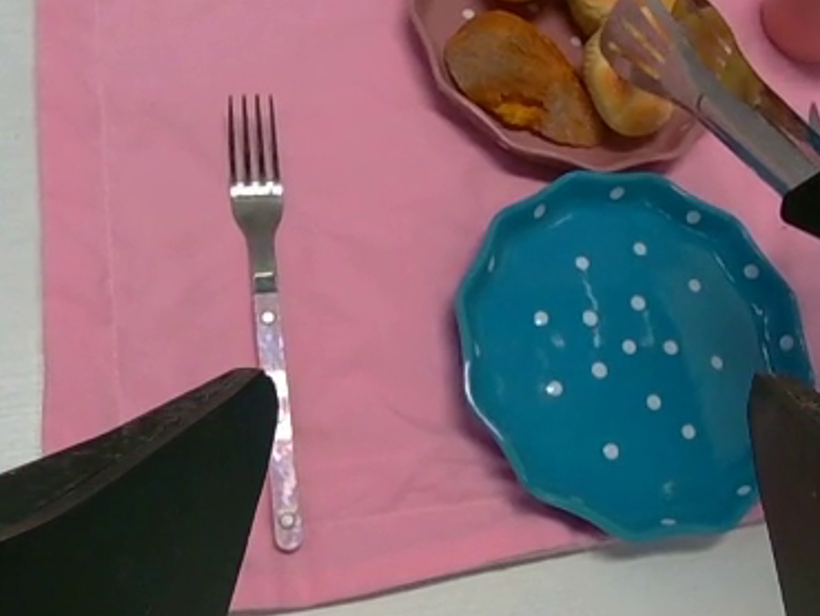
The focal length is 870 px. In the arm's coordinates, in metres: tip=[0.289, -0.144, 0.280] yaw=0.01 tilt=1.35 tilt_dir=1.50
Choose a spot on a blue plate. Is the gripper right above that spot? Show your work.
Blue plate: at (623, 311)
Spot straight below the gripper: (317, 577)
Error right in the image ≈ 0.141 m
Error up in the image ≈ 0.142 m
Image right, in the arm's axes = (cos(yaw), sin(yaw)) = (cos(0.01), sin(0.01)) = (1.000, 0.010)
Image up, in the arm's axes = (-sin(yaw), cos(yaw)) = (-0.010, 1.000)
Move = error right · image right + error up · image up = 0.141 · (1.000, 0.010) + 0.142 · (-0.010, 1.000) = (0.140, 0.143) m
Target = tip + move = (0.289, -0.144) + (0.140, 0.143) = (0.429, -0.001) m
Distance to move = √(0.140² + 0.143²) = 0.200 m
Lined up (within 0.02 m)? 0.200 ≥ 0.02, so no
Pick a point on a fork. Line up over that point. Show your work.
Fork: at (253, 149)
Spot straight below the gripper: (317, 577)
Error right in the image ≈ -0.055 m
Error up in the image ≈ 0.200 m
Image right, in the arm's axes = (cos(yaw), sin(yaw)) = (cos(0.01), sin(0.01)) = (1.000, 0.010)
Image up, in the arm's axes = (-sin(yaw), cos(yaw)) = (-0.010, 1.000)
Move = error right · image right + error up · image up = -0.055 · (1.000, 0.010) + 0.200 · (-0.010, 1.000) = (-0.057, 0.199) m
Target = tip + move = (0.289, -0.144) + (-0.057, 0.199) = (0.232, 0.055) m
Distance to move = √((-0.057)² + 0.199²) = 0.207 m
Lined up already (within 0.02 m)? 0.207 ≥ 0.02, so no
